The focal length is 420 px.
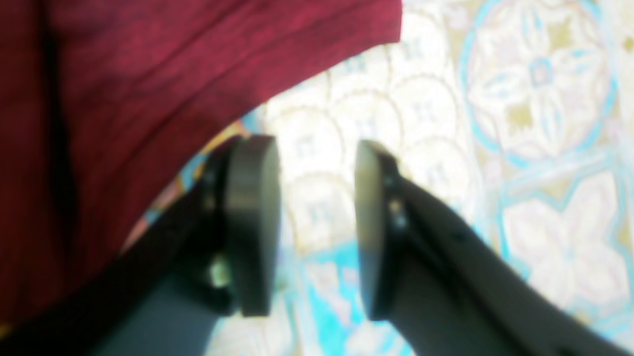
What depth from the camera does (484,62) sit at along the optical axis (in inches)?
7.83

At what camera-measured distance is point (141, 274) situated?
0.230 feet

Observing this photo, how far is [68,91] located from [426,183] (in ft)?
0.499

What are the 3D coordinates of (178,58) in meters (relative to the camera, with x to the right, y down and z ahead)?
(-0.054, -0.047, 0.166)

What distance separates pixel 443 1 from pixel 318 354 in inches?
6.59

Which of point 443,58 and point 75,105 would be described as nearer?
point 75,105

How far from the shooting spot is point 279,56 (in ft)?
0.576

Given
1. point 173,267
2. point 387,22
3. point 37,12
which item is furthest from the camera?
point 387,22

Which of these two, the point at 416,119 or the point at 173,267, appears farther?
the point at 416,119

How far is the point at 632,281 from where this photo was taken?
8.77 inches

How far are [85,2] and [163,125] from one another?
52 millimetres

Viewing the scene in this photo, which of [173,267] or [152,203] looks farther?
[152,203]

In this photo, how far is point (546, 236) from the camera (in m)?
0.210

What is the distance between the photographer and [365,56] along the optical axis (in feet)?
0.607

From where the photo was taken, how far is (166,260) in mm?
73

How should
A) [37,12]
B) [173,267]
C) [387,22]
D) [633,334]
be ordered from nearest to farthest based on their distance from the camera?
[173,267]
[37,12]
[387,22]
[633,334]

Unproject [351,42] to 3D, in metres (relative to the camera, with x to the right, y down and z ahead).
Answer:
(0.014, -0.057, 0.183)

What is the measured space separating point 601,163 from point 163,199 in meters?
0.211

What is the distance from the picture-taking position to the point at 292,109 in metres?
0.178

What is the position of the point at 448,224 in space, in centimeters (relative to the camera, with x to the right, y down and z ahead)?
(2.6, 0.9, 8.3)

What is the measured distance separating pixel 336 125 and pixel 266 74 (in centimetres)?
3.6

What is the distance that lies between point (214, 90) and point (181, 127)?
2.0cm

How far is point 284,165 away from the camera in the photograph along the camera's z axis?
0.580 feet
